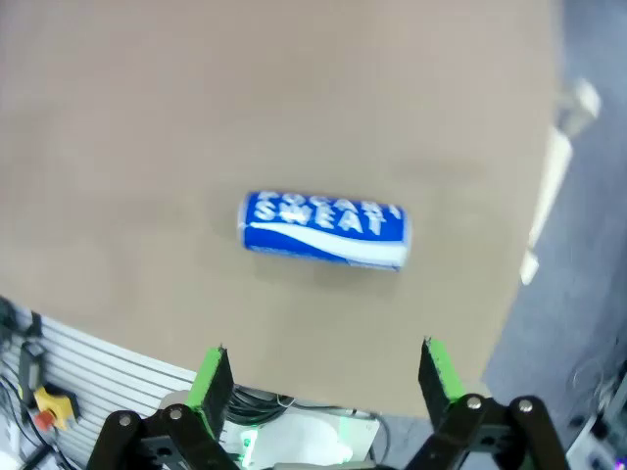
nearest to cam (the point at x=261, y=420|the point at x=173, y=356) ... the point at x=173, y=356
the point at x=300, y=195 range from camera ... 28.2 centimeters
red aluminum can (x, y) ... red aluminum can not visible
